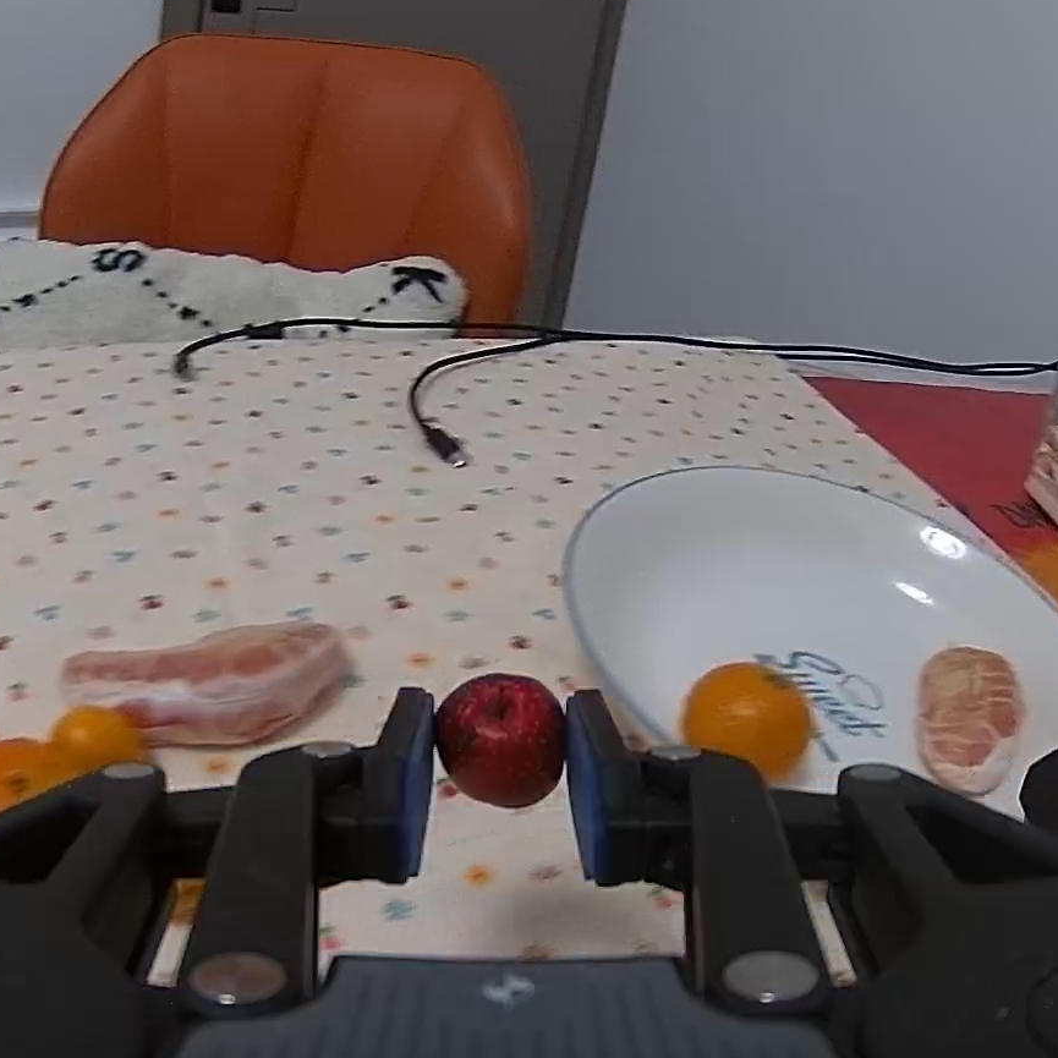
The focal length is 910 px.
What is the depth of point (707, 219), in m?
1.452
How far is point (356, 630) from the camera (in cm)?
30.3
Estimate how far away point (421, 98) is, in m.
0.815
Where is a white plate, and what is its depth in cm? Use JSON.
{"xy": [695, 569], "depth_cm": 34.2}
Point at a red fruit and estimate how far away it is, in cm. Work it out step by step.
Position in the image: (498, 729)
Endpoints: (500, 674), (500, 806)
Size in pixels = 806 - 674 = 132 px
Real size: about 2.1 cm
Depth = focal length * real size / size in pixels = 910 * 2.1 / 132 = 14.5 cm
